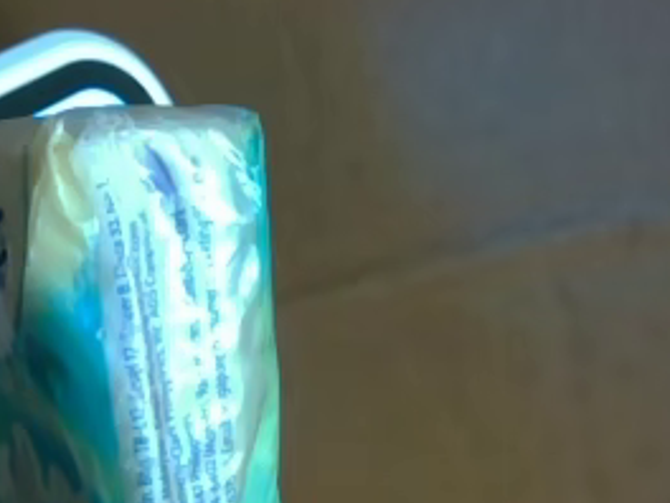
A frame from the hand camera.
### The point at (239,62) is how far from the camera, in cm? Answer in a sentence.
The point at (239,62) has a depth from the camera of 23.4 centimetres.

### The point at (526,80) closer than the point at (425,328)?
yep

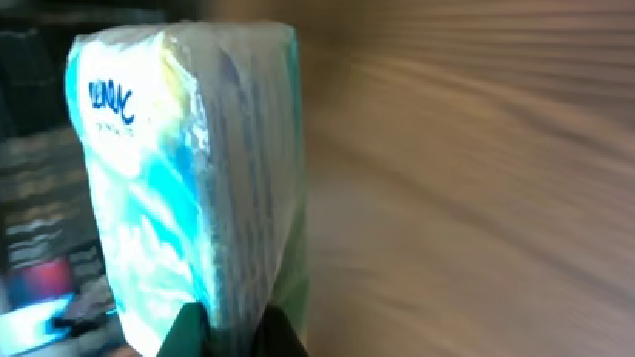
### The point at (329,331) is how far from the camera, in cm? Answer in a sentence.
The point at (329,331) has a depth from the camera of 47.7 centimetres.

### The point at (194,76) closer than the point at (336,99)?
yep

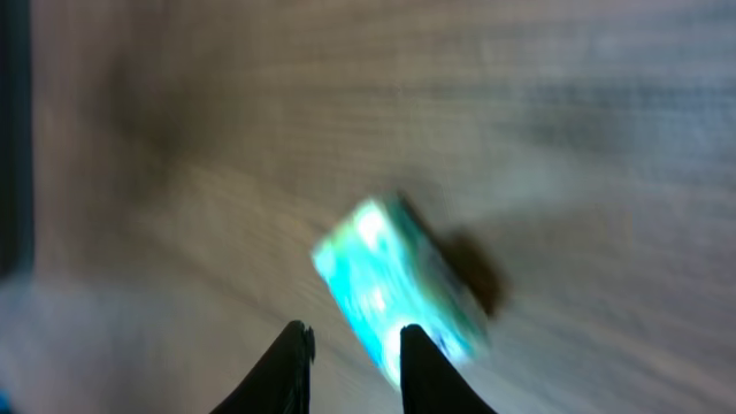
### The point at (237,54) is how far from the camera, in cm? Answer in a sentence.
The point at (237,54) has a depth from the camera of 23.0 centimetres.

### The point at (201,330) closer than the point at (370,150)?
nope

